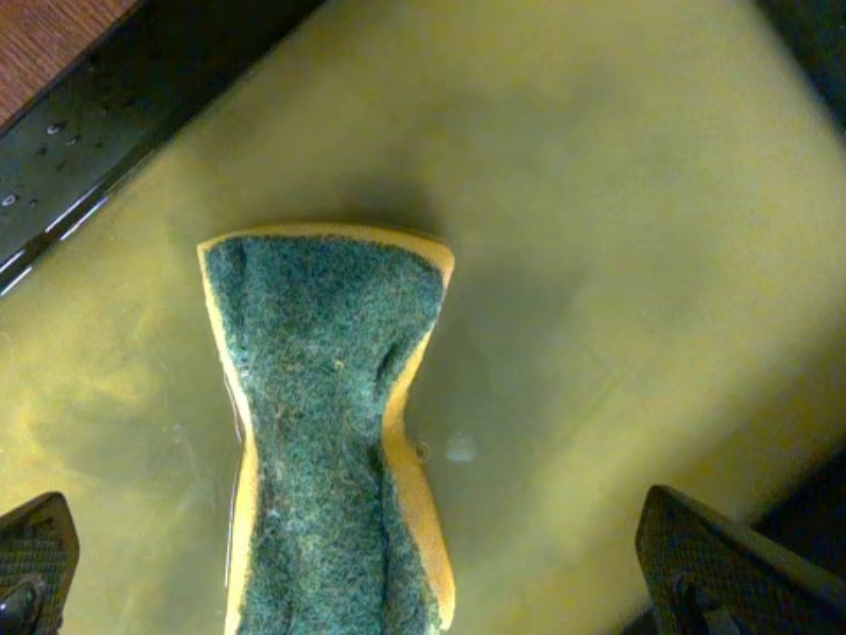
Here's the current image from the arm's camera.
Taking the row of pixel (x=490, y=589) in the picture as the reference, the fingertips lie above it.
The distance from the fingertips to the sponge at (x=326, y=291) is 4.3 cm.
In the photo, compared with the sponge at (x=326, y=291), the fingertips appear lower.
